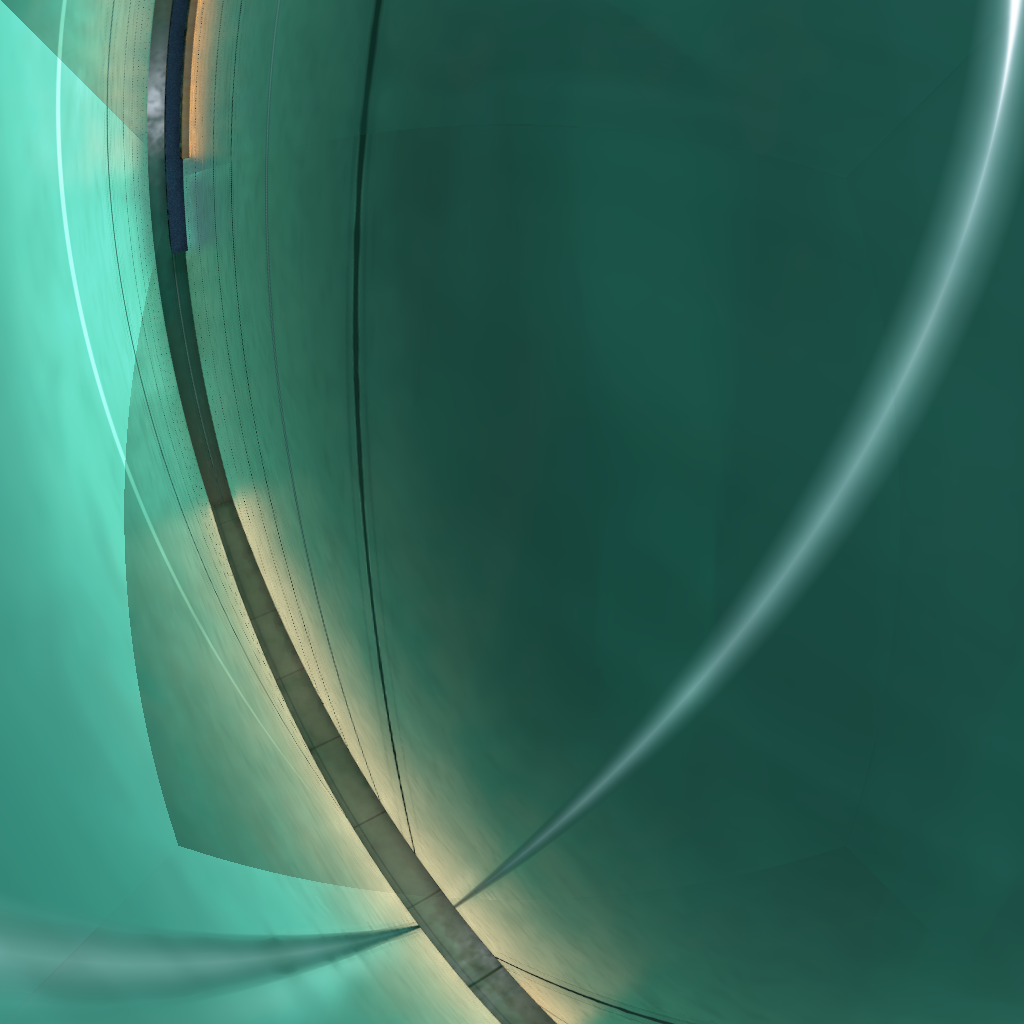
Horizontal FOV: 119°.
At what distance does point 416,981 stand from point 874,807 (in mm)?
339

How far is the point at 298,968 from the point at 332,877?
8.00 inches

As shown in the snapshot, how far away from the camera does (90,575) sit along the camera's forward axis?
0.279 feet

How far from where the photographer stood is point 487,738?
25.3cm

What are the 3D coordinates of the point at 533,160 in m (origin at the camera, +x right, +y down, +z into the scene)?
(0.005, -0.084, 0.098)

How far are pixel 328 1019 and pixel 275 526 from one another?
78.2 cm

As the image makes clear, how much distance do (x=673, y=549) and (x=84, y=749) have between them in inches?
4.76

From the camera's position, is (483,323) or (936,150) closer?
(936,150)

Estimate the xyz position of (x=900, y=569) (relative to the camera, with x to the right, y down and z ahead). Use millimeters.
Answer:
(66, 10, 65)

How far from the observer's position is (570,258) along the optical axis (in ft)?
0.334

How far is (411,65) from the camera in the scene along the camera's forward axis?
11.6 cm

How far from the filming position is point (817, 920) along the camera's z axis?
9.4cm

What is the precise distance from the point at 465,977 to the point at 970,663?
5.097ft

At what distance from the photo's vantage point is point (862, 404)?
6.4cm

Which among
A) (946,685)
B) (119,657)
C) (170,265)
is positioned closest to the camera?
(946,685)

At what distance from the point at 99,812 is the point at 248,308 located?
1.713 feet

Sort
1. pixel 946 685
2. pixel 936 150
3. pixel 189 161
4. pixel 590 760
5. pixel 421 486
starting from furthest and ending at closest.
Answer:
pixel 189 161 → pixel 421 486 → pixel 590 760 → pixel 946 685 → pixel 936 150

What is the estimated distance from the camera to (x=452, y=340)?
0.498ft

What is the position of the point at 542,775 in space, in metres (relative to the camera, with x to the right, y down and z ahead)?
(0.014, 0.125, 0.212)

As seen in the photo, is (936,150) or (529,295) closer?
(936,150)

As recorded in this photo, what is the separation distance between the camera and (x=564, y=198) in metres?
0.096

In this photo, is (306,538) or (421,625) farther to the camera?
(306,538)

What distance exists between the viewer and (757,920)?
0.116 metres
